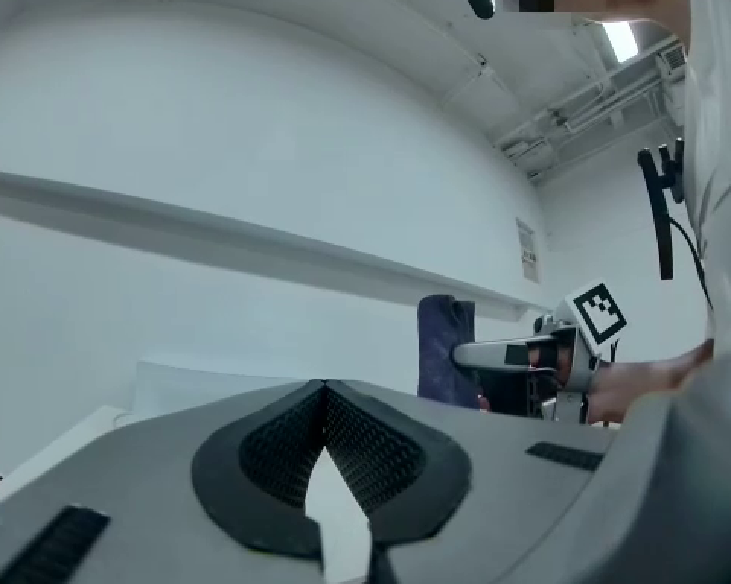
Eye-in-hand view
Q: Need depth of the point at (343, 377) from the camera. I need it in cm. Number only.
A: 103.6
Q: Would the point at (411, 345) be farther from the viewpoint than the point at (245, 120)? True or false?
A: true
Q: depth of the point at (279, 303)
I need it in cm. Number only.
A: 92.5
